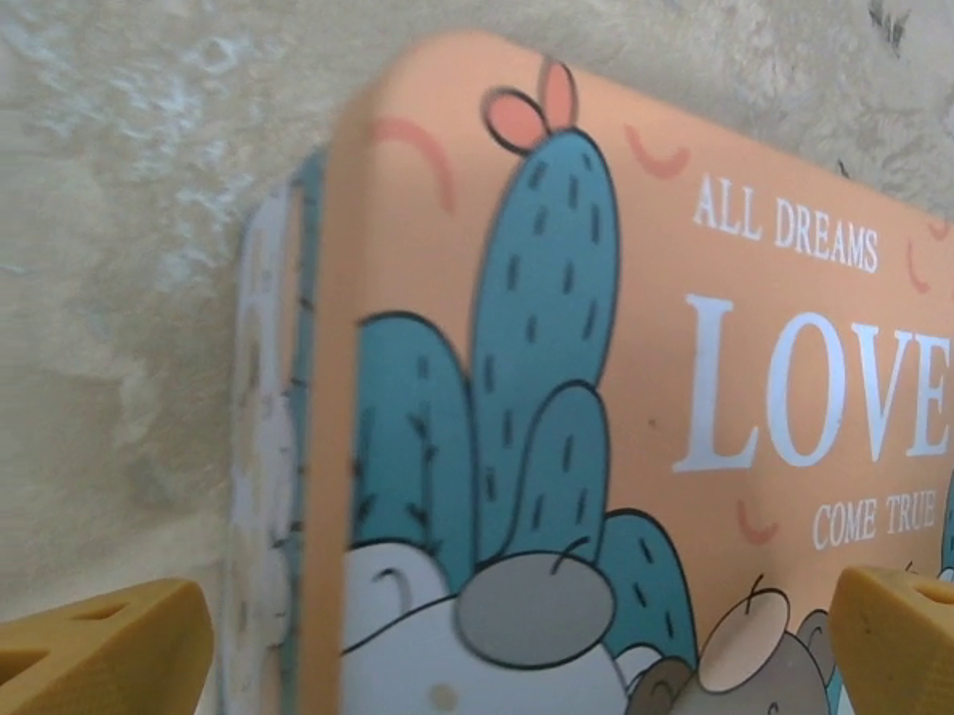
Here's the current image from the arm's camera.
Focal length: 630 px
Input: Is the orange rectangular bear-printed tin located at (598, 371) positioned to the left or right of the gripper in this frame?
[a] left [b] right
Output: [b] right
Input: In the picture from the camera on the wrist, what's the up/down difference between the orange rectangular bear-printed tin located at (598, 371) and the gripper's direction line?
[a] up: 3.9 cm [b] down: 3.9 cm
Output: [a] up: 3.9 cm
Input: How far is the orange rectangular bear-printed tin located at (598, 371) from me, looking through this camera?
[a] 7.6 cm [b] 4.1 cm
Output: [a] 7.6 cm
